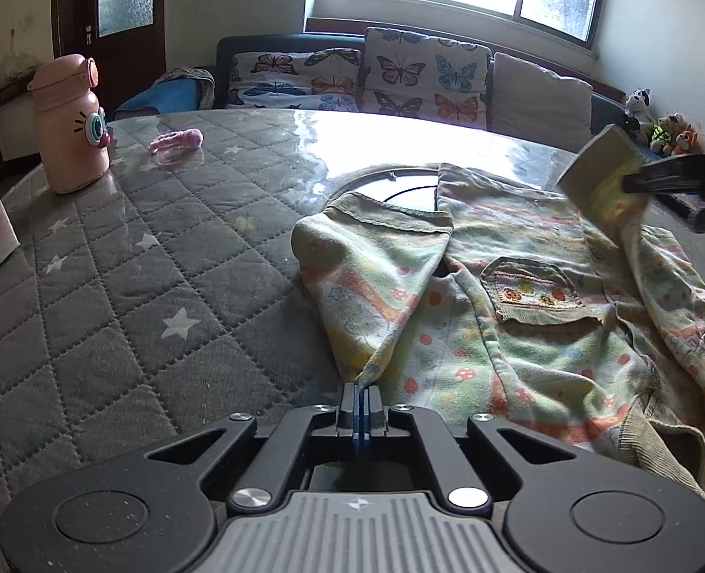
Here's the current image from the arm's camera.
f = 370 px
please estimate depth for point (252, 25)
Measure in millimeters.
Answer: 1533 millimeters from the camera.
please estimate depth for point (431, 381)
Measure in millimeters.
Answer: 183 millimeters from the camera.
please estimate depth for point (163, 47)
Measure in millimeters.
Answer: 1553 millimeters from the camera.
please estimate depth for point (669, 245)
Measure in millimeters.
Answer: 335 millimeters from the camera.
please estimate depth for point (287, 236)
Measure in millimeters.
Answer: 277 millimeters from the camera.
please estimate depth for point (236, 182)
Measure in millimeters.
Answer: 337 millimeters from the camera.
